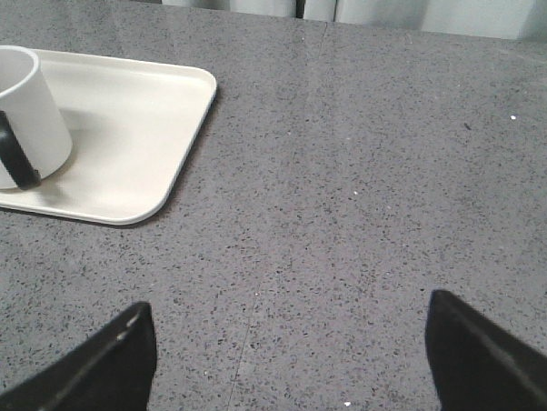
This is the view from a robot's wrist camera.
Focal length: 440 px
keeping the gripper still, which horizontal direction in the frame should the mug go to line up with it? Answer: Right
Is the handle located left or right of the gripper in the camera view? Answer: Left
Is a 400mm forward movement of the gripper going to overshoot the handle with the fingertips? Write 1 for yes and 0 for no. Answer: 1
